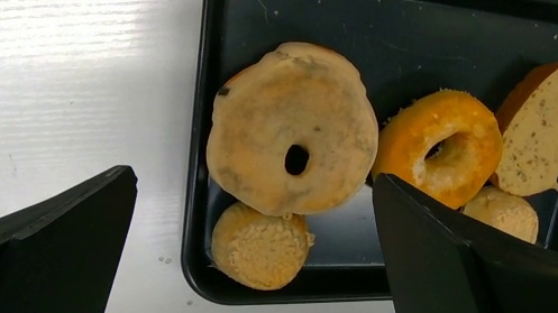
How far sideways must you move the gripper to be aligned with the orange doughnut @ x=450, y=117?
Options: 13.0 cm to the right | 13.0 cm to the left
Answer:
13.0 cm to the right
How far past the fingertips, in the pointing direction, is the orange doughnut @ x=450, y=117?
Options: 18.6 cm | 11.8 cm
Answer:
11.8 cm
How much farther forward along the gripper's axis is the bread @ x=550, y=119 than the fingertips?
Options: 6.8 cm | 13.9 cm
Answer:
13.9 cm
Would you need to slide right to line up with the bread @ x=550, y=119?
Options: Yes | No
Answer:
Yes
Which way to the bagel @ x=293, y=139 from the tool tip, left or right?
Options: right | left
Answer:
right
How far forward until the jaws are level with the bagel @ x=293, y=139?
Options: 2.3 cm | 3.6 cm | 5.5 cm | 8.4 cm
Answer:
8.4 cm
